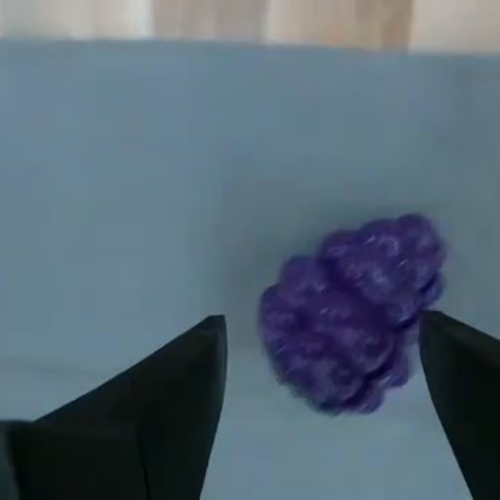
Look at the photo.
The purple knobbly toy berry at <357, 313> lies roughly 0.03 m from the fingertips.
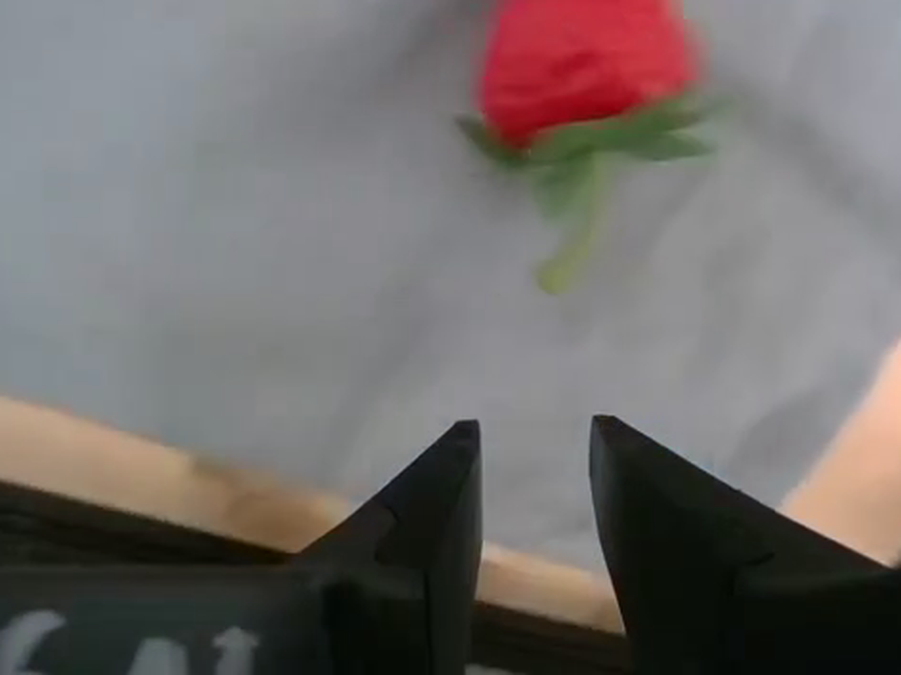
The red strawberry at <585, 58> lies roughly 0.06 m from the fingertips.
